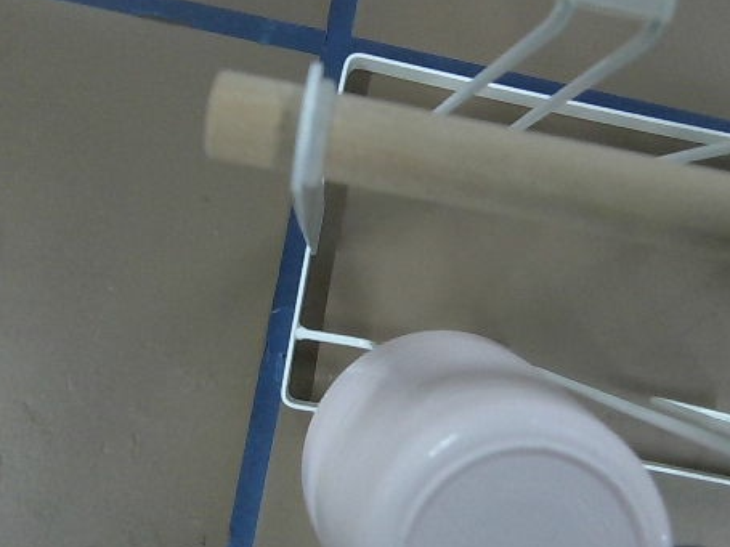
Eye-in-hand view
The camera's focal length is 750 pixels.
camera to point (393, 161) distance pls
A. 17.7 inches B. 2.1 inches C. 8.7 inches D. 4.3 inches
D. 4.3 inches
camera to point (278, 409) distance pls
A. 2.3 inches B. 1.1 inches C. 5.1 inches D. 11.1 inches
D. 11.1 inches
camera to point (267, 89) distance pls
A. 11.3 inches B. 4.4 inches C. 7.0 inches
B. 4.4 inches
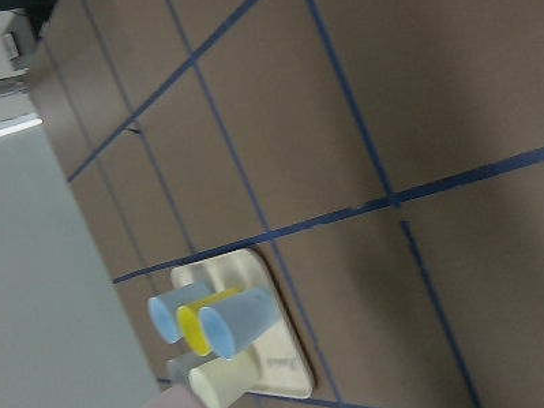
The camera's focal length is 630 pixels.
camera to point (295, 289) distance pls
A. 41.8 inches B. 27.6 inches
B. 27.6 inches
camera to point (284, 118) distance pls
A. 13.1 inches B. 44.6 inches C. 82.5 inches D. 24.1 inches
D. 24.1 inches
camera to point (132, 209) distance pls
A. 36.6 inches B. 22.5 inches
A. 36.6 inches
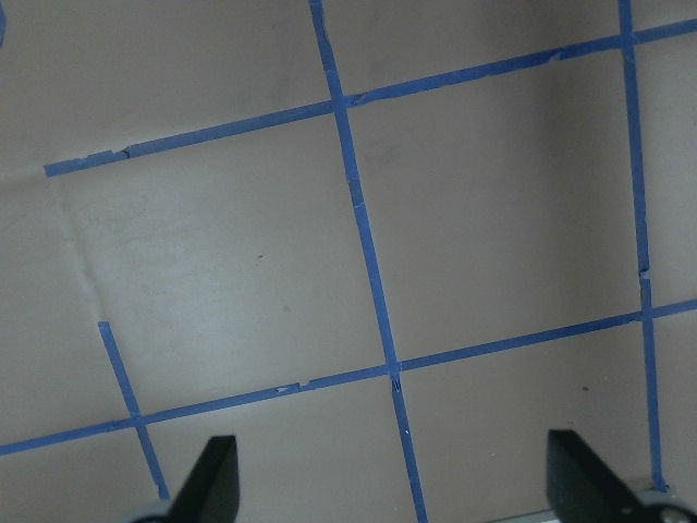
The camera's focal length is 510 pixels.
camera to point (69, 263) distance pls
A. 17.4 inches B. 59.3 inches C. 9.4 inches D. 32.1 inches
A. 17.4 inches
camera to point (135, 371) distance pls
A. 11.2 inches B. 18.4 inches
B. 18.4 inches
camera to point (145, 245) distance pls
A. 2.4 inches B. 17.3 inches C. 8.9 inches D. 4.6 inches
B. 17.3 inches
